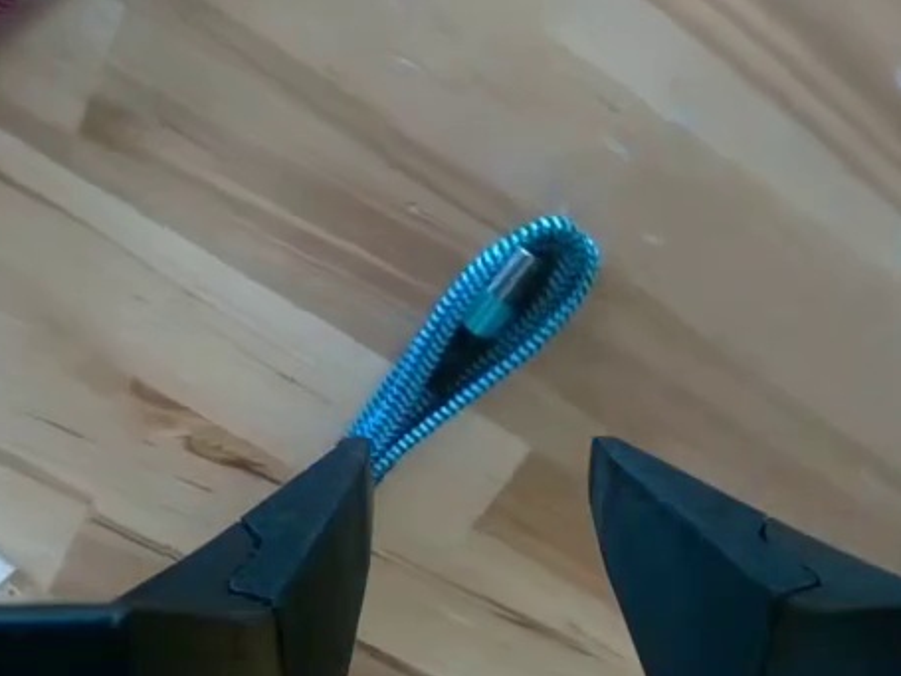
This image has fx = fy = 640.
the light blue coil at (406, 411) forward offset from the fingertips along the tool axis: 6.1 centimetres
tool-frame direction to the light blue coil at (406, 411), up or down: Down
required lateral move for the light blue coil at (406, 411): Left
